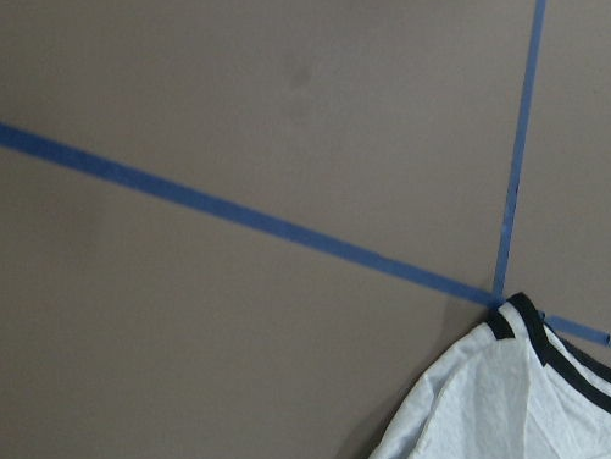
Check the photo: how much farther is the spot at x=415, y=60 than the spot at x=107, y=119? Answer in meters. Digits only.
0.103

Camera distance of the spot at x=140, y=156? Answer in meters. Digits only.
0.268

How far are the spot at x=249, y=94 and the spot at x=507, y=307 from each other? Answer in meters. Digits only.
0.218

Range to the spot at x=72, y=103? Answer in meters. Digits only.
0.256

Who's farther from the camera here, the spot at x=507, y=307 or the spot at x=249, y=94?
spot at x=507, y=307

